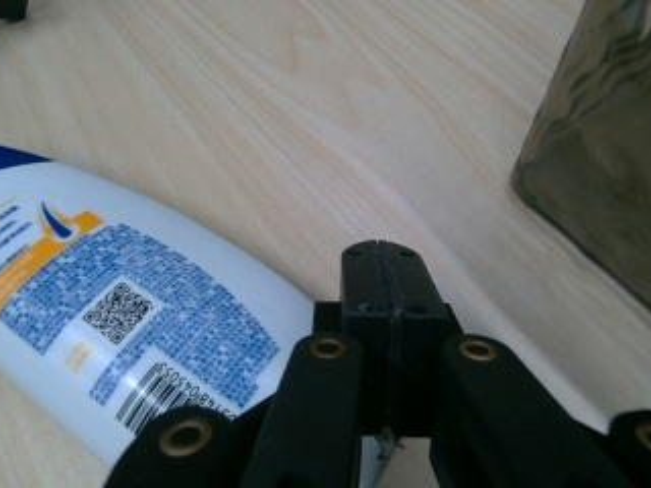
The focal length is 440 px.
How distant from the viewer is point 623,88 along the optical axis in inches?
3.66

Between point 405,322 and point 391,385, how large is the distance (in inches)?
0.46

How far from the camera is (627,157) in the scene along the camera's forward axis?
102mm

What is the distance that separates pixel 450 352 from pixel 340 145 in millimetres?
112

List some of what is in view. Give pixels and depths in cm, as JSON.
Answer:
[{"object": "bottle", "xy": [94, 306], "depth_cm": 11.7}]

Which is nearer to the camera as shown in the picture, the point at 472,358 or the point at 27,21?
the point at 472,358

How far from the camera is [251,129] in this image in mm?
173

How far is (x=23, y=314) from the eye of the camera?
11.9 cm

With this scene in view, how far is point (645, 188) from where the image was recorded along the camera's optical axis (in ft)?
0.337

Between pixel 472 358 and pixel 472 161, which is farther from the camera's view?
pixel 472 161

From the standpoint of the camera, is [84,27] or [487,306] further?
[84,27]

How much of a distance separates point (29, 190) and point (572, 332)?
0.169 metres

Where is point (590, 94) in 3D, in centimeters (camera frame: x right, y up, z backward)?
(6.2, 3.5, -10.1)

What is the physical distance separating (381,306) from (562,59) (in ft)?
0.259

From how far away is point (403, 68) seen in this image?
18.1cm

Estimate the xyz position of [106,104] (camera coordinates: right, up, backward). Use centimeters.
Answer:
(-9.2, 5.9, -18.7)

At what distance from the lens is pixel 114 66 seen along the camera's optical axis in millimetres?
198

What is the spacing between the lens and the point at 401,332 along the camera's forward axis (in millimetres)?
74
